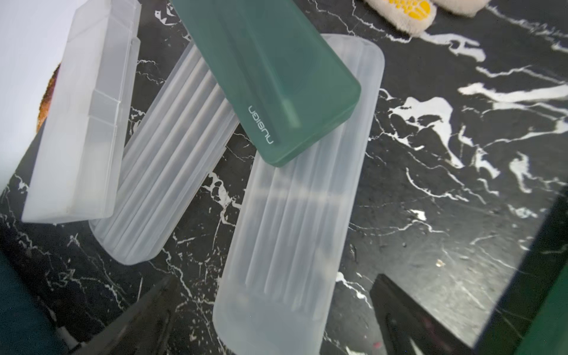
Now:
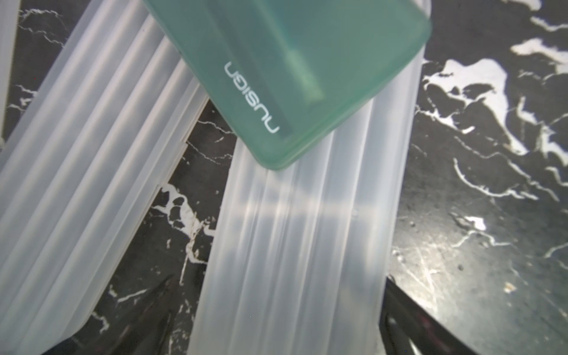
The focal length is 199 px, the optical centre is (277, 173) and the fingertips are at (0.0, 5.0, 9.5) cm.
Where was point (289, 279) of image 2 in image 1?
[284, 239]
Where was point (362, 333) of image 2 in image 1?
[327, 278]
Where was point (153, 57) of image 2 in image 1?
[210, 94]
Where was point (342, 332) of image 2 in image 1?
[315, 276]
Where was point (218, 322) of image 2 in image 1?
[239, 262]
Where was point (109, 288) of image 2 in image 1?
[173, 234]
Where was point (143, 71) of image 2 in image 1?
[204, 102]
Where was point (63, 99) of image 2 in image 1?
[159, 117]
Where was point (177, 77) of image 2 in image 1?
[223, 107]
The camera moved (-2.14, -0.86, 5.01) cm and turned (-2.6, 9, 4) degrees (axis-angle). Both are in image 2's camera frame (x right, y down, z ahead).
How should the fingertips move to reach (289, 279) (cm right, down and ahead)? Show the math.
Same point in image 1: (284, 239)
Lens distortion: small
Without the rotation = (284, 239) rotated by (2.6, -9, -4) degrees = (257, 230)
Parallax in y = 230 - 279 = -49 px
Pixels from centre = 230 - 173 = 57 px
Depth = (focal length * move down - pixels from centre * move ahead) / parallax = (199 * (-0.86) - 57 * 5.01) / (-49) = (-171.14 - 285.57) / (-49) = -456.71 / (-49) = 9.3 cm
Right of the camera: about 0.6 cm
Down from the camera: about 4.7 cm
Offset = (right, down, depth) - fingertips = (0.6, 4.7, 9.3) - (0.0, 5.0, 9.5) = (0.6, -0.3, -0.2) cm
If I closed now, would that point be between the fingertips? yes
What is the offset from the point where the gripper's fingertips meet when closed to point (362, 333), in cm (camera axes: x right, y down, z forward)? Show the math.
Same point in image 1: (327, 278)
Lens distortion: small
Without the rotation = (327, 278) rotated by (2.6, -9, -4) degrees = (301, 261)
Parallax in y = 261 - 333 = -72 px
Pixels from centre = 261 - 173 = 88 px
Depth = (focal length * move down - pixels from centre * move ahead) / parallax = (199 * (-0.86) - 88 * 5.01) / (-72) = (-171.14 - 440.88) / (-72) = -612.02 / (-72) = 8.5 cm
Right of the camera: about 3.6 cm
Down from the camera: about 6.4 cm
Offset = (right, down, depth) - fingertips = (3.6, 6.4, 8.5) - (0.0, 5.0, 9.5) = (3.6, 1.4, -1.0) cm
If I closed now, would that point be between the fingertips? maybe
